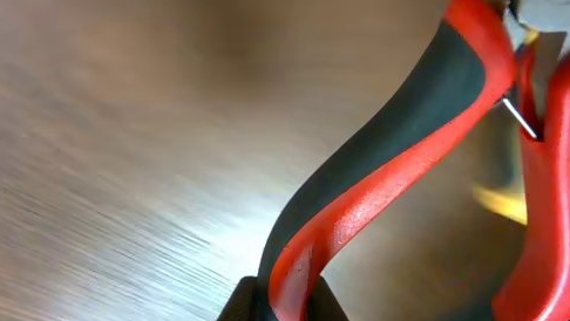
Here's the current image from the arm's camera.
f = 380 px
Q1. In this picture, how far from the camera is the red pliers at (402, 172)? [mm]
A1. Looks like 67 millimetres.

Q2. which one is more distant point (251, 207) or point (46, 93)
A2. Point (251, 207) is more distant.

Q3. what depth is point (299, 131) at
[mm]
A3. Roughly 118 millimetres from the viewpoint.

